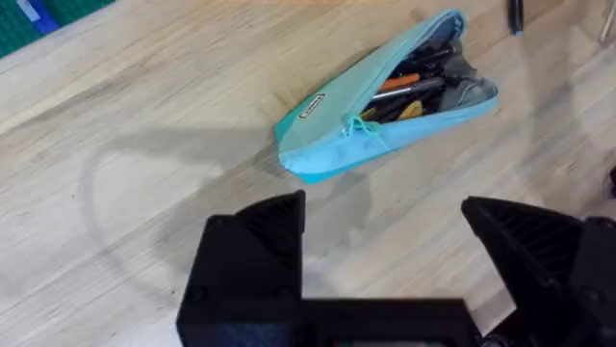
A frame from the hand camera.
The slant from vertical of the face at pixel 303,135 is 23 deg.
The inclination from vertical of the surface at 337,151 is 24 deg.
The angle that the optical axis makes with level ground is 75 deg.
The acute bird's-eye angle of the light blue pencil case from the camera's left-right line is 28 deg.
